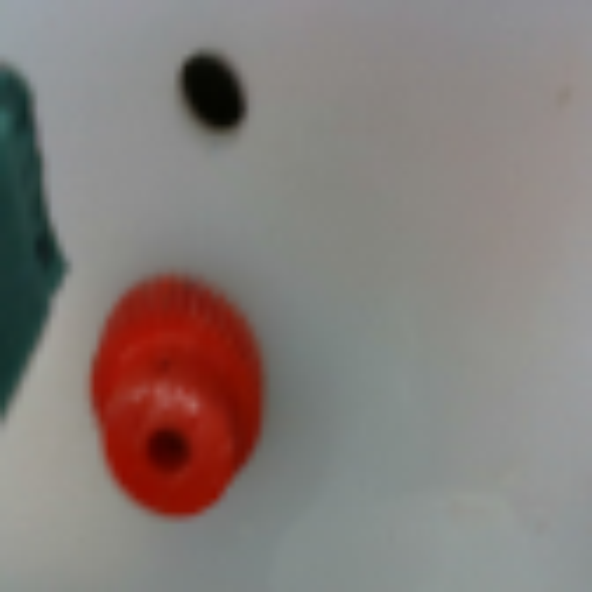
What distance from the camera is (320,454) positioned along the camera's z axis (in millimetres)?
255

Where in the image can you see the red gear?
(172,384)

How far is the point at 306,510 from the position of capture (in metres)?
0.262

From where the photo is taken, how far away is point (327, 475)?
0.258 meters
